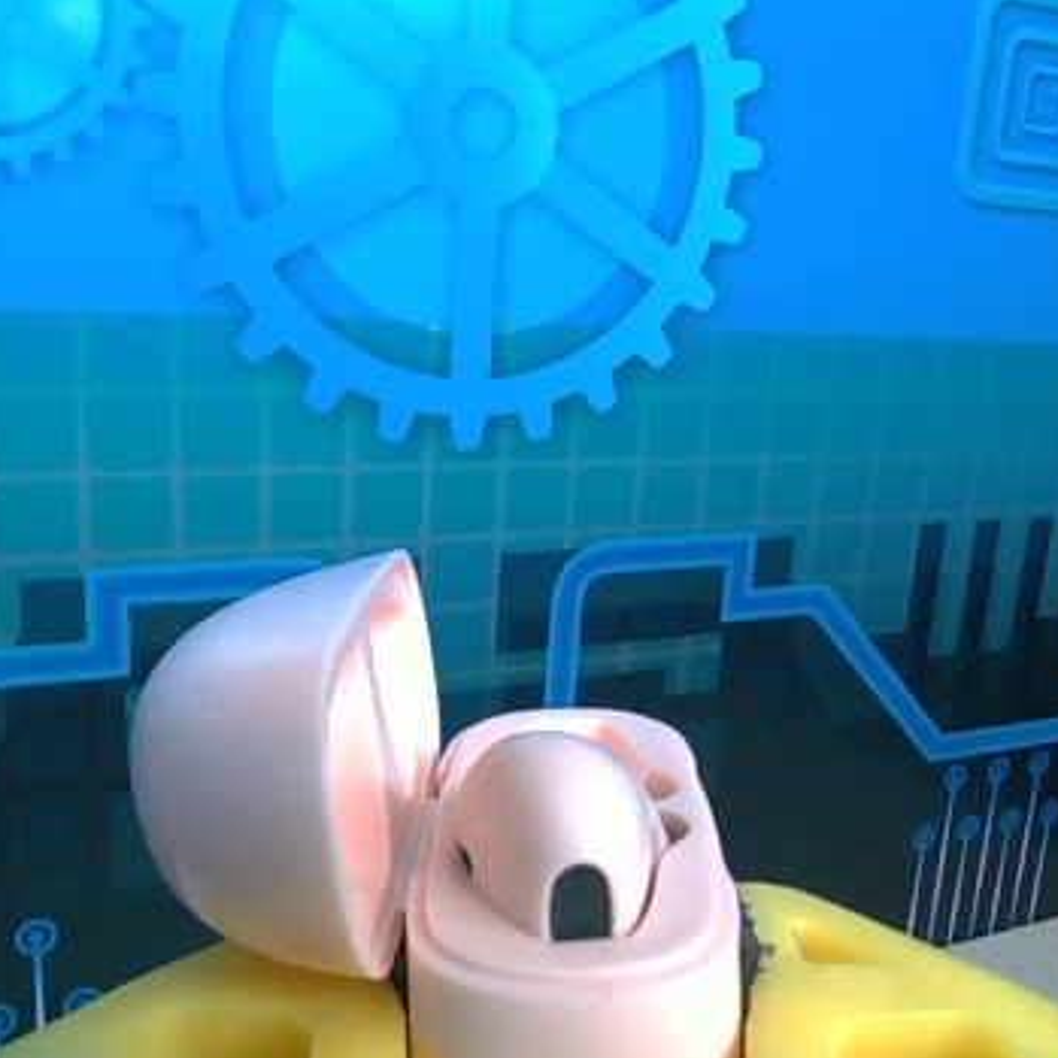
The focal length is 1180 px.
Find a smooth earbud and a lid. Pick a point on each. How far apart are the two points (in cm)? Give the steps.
Smooth earbud: pixel (553, 826), depth: about 6.6 cm
Lid: pixel (283, 723), depth: about 6.3 cm
Difference across the image: about 1.6 cm
Depth difference = 6.6 - 6.3 = 0.3 cm
Total distance = sqrt(difference across the image^2 + depth difference^2) = sqrt(1.6^2 + 0.3^2) = 1.6 cm
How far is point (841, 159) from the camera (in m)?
0.60
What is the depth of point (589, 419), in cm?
58.0
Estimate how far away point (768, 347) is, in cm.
61.3
